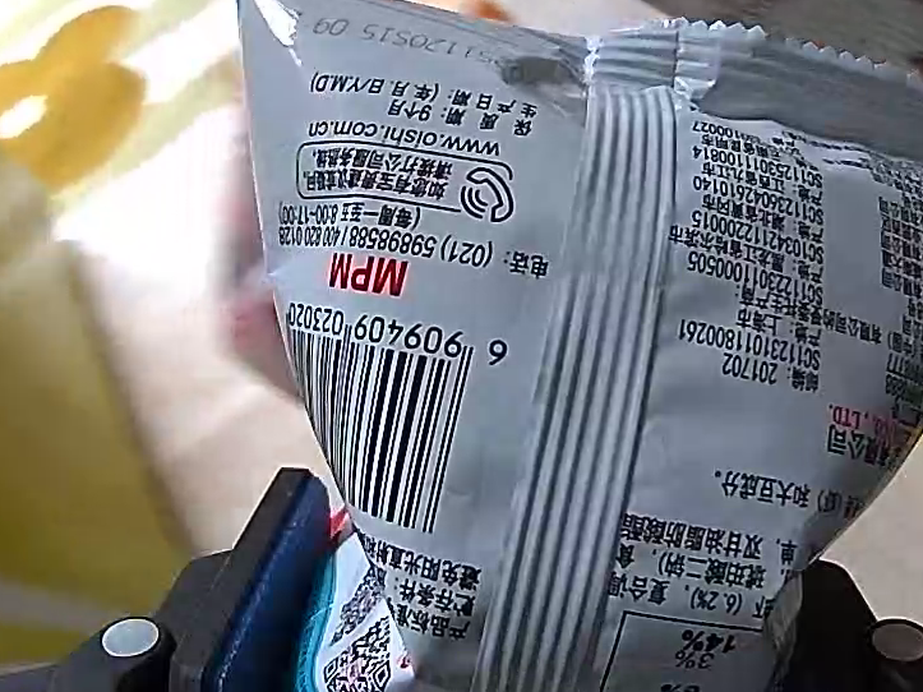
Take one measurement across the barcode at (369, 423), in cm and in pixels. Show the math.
Real size ≈ 1.6 cm
Opposite edges: (360, 510), (378, 346)
Apparent size = √((378 - 360)² + (510 - 346)²) = 165 px
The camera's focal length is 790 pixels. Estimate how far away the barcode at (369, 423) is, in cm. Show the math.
Depth = focal length × real size / apparent size = 790 × 1.6 / 165 = 7.7 cm
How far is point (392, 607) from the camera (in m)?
0.071
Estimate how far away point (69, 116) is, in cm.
63.5
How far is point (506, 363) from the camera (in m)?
0.072
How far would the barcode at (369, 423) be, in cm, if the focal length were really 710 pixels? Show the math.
Depth = focal length × real size / apparent size = 710 × 1.6 / 165 = 6.9 cm
